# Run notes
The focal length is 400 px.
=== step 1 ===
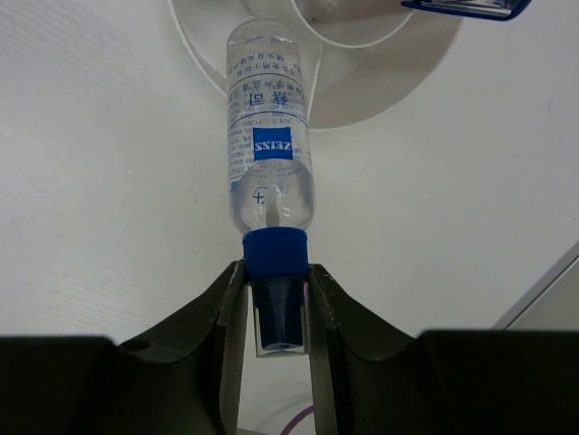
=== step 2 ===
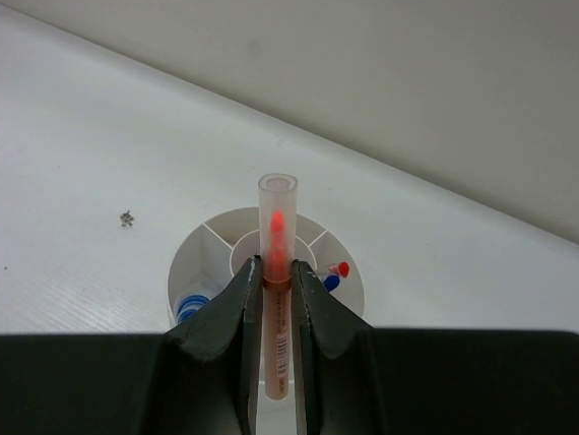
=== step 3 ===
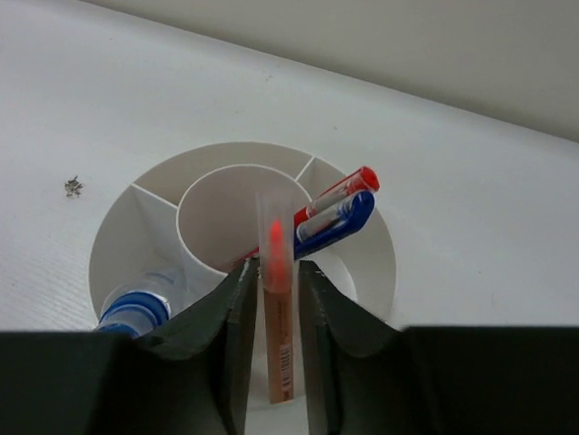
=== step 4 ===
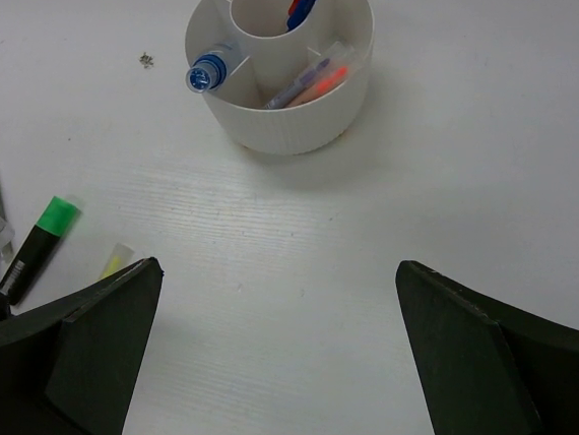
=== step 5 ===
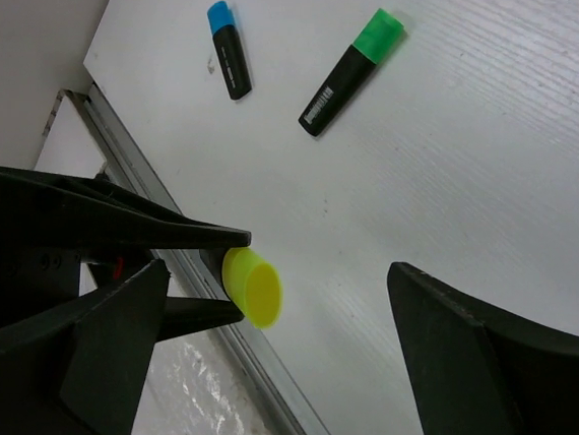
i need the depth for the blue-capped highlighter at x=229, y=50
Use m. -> 0.39
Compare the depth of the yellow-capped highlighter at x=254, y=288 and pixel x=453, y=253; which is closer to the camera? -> yellow-capped highlighter at x=254, y=288
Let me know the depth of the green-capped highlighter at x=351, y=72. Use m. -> 0.30
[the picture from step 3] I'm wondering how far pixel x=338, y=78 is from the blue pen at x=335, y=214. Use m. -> 0.34
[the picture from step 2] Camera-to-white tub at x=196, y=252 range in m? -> 0.31
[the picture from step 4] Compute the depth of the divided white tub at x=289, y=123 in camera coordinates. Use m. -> 0.30
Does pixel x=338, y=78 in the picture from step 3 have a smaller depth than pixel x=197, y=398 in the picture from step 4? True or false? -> False.
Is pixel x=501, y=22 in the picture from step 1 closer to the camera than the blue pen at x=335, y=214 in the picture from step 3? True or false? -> False.
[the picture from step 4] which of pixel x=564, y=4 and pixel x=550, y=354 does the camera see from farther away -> pixel x=564, y=4
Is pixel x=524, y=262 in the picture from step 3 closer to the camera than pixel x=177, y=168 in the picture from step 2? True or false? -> True.
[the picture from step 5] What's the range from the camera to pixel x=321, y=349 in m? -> 0.32
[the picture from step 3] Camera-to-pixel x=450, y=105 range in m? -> 0.45
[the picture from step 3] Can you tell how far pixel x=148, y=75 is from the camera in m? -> 0.42
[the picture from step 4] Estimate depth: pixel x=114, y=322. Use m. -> 0.11
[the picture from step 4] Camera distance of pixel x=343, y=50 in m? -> 0.28
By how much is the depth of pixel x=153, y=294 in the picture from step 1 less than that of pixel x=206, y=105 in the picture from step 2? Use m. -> 0.24
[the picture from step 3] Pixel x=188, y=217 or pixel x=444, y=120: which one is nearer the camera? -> pixel x=188, y=217
